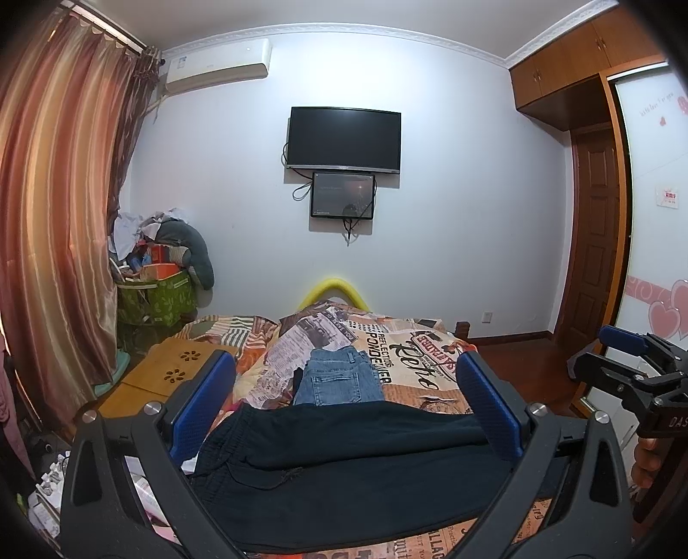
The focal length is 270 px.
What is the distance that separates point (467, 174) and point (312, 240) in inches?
47.96

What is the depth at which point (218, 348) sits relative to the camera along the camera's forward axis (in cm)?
90.0

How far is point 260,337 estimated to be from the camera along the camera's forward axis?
44.23 inches

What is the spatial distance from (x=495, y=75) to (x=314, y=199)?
194.8 centimetres

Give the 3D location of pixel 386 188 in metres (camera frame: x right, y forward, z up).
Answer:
(0.278, 1.681, 0.600)

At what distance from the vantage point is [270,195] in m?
1.649

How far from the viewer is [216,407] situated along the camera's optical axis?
90 millimetres

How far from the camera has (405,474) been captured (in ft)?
1.114

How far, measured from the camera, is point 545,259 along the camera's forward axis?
1876 millimetres

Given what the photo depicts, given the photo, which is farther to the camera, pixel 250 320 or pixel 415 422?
pixel 250 320

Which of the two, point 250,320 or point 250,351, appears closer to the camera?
point 250,351

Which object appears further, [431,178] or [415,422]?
[431,178]

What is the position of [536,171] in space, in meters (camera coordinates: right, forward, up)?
(1.648, 1.694, 0.918)

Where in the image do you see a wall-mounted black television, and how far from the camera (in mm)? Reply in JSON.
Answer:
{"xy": [344, 137], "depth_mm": 1522}

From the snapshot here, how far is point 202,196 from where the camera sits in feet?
5.286

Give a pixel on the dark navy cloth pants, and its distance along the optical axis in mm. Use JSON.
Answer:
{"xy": [344, 468], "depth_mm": 361}

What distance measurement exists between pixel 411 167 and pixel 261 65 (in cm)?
129.5

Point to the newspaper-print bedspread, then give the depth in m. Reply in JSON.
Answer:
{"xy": [412, 366], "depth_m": 0.783}

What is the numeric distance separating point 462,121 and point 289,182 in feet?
4.459

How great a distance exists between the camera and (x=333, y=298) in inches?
70.85
